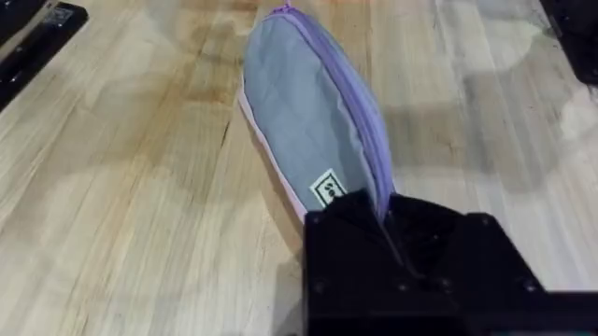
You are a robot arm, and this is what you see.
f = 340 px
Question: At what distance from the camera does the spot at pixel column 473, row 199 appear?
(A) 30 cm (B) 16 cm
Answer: A

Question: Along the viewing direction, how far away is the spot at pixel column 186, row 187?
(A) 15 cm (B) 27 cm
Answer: B

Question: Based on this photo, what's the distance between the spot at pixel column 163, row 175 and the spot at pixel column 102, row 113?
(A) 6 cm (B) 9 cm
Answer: B

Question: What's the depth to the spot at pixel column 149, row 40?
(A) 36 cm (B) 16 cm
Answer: A

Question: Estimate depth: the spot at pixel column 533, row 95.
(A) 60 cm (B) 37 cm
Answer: B

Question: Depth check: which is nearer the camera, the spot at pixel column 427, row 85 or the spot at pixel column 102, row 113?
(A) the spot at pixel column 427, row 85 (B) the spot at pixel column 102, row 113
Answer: B

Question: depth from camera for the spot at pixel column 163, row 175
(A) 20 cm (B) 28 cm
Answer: B

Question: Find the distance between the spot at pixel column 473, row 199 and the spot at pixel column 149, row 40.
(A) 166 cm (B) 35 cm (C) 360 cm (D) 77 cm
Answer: B

